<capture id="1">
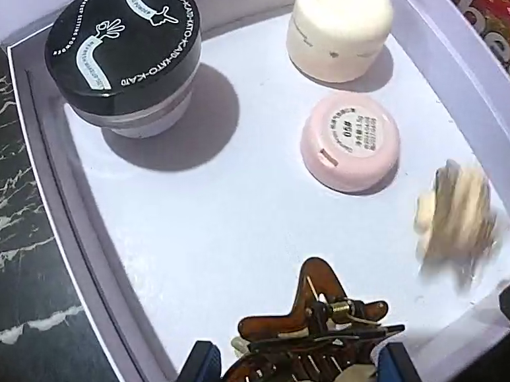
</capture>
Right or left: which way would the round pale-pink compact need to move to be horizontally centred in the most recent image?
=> left
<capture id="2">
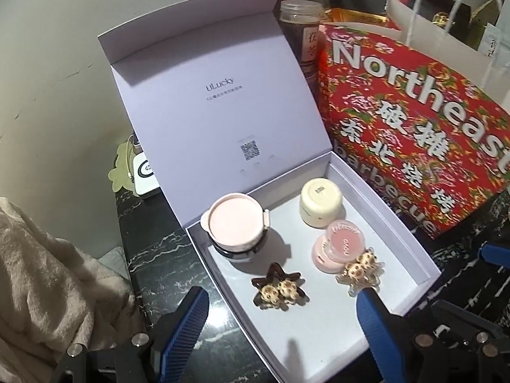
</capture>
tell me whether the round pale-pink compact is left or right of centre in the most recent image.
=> right
